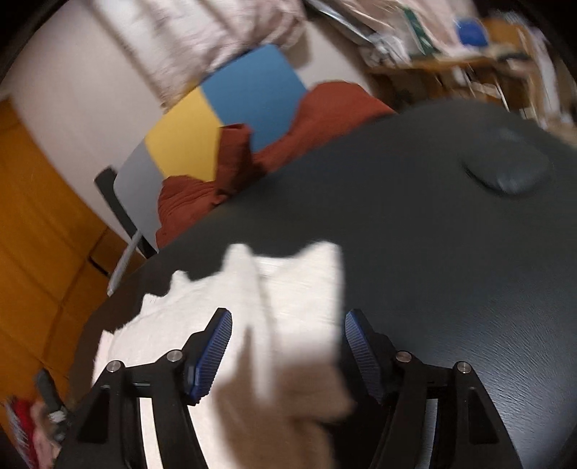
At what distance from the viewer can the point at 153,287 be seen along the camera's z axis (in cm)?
40.2

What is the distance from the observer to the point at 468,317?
110mm

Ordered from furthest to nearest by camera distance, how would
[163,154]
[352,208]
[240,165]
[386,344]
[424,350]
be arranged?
1. [163,154]
2. [240,165]
3. [352,208]
4. [424,350]
5. [386,344]

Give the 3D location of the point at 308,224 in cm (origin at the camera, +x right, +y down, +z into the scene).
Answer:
(2.5, -3.2, 26.0)

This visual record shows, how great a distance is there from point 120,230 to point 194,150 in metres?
1.049

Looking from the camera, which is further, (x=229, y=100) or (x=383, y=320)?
(x=229, y=100)

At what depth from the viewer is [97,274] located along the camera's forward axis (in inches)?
42.37

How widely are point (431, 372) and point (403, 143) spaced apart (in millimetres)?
318

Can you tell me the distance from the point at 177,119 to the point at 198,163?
0.247 metres

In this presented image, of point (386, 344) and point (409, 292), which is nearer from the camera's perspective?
point (386, 344)

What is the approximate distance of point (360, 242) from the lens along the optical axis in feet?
0.670

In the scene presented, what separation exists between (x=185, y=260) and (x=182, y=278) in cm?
9.1

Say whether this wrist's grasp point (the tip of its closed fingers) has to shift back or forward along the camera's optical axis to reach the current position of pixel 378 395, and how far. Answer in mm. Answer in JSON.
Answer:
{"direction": "back", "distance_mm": 67}

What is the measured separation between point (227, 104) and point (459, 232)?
0.940 metres

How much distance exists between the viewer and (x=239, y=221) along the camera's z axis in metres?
0.363

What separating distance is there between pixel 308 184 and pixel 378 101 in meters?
0.365

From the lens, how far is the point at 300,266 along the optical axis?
0.633ft

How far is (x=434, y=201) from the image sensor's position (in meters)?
0.185

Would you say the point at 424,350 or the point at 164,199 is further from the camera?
the point at 164,199

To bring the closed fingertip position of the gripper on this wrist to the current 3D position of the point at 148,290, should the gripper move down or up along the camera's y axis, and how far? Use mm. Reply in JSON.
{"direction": "down", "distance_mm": 46}

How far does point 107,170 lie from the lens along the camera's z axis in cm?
97.7

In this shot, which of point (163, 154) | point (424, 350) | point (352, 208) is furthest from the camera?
point (163, 154)

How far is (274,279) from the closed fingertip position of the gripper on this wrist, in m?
0.068

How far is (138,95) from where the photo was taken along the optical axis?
790mm

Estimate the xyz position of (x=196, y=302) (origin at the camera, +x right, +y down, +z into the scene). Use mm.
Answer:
(-100, 55, 227)

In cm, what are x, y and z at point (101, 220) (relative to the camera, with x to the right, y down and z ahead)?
(-144.0, -24.3, 124.9)

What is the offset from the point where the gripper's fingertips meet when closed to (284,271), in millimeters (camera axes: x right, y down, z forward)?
(-4, -19, 67)
